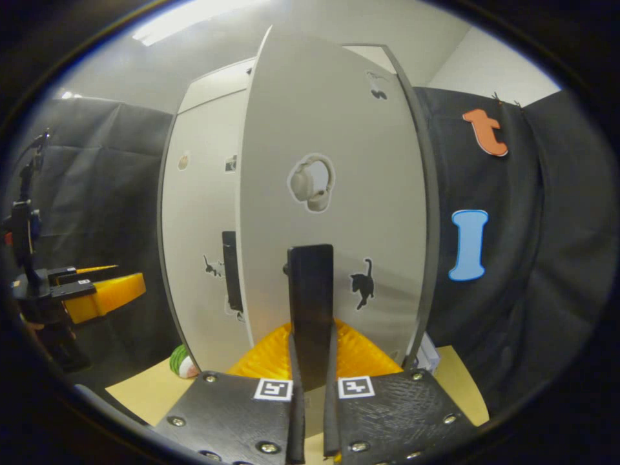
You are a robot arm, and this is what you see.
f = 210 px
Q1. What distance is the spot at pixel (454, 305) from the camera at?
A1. Around 62.5 centimeters

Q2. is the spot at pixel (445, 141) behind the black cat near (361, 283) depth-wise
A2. Yes

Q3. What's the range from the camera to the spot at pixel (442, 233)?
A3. Around 65.2 centimeters

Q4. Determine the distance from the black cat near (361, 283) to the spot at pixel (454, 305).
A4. Around 75.0 centimeters

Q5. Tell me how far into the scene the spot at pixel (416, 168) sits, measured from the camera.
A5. Around 18.2 centimeters

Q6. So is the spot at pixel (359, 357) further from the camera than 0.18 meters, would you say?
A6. No

